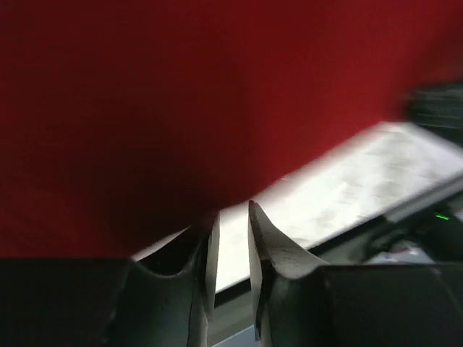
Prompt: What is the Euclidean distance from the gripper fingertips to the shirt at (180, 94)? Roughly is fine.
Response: 6 centimetres.

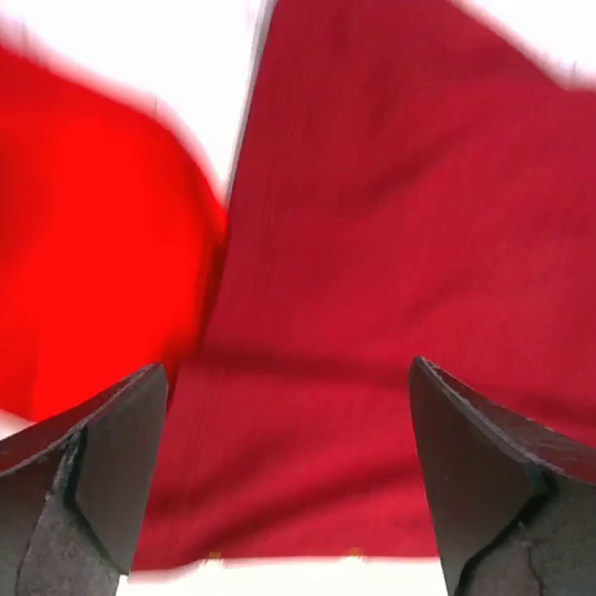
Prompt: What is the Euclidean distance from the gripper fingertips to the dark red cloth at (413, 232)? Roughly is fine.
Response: 16 centimetres.

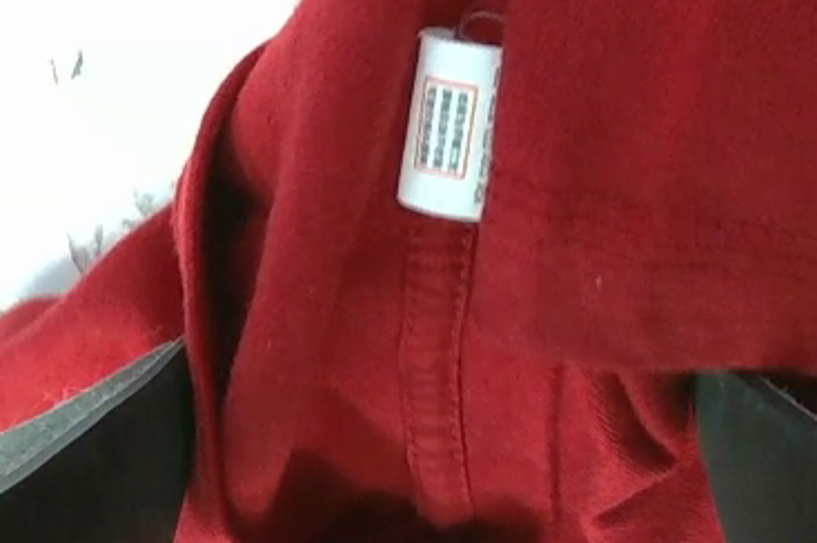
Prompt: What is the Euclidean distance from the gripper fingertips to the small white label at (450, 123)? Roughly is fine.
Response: 5 centimetres.

